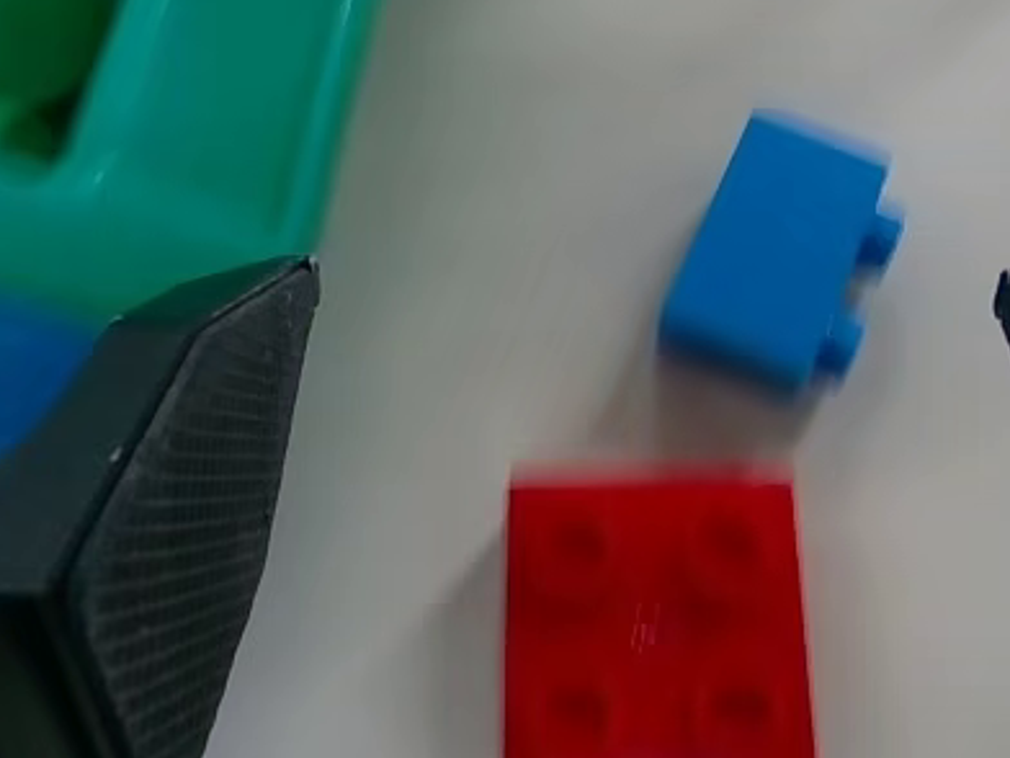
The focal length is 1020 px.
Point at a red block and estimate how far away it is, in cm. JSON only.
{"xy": [653, 669], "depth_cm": 10.8}
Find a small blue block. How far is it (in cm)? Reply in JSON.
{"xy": [797, 220], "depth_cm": 13.7}
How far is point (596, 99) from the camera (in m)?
0.159
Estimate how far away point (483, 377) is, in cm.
14.1
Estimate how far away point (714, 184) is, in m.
0.151
